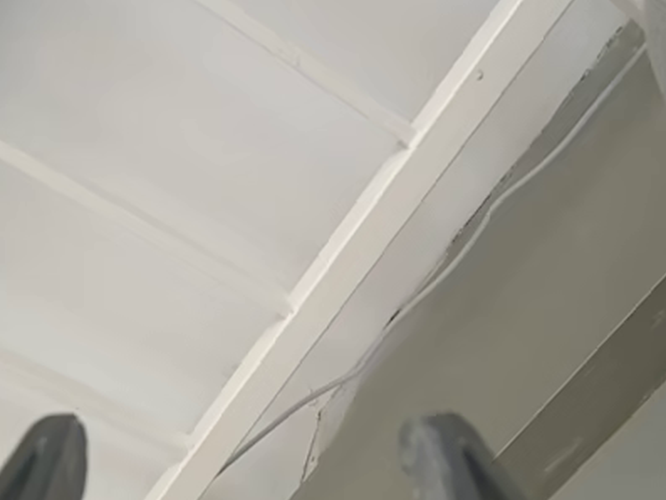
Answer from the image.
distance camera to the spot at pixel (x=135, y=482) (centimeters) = 96
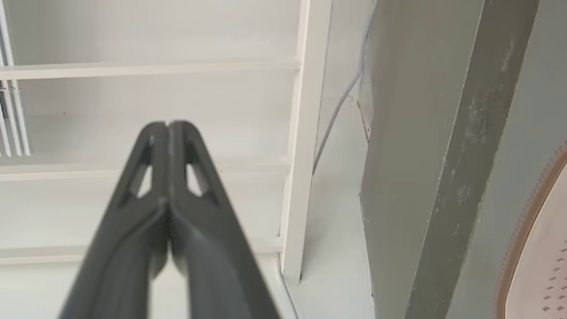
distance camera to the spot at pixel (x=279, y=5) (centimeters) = 99
